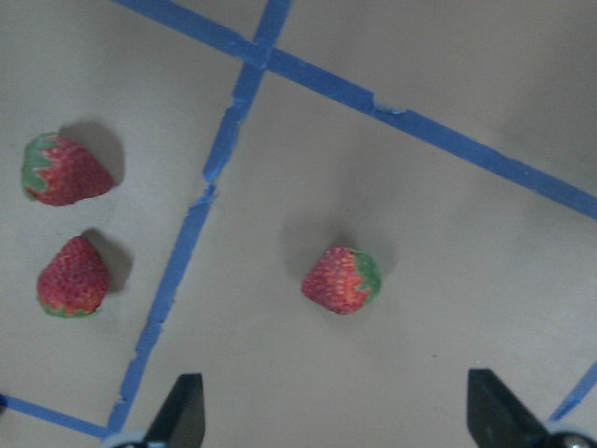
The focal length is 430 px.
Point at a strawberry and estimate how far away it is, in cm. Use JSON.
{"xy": [342, 282], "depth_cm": 19.7}
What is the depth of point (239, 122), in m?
0.199
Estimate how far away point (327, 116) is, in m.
0.198
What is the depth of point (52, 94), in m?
0.194
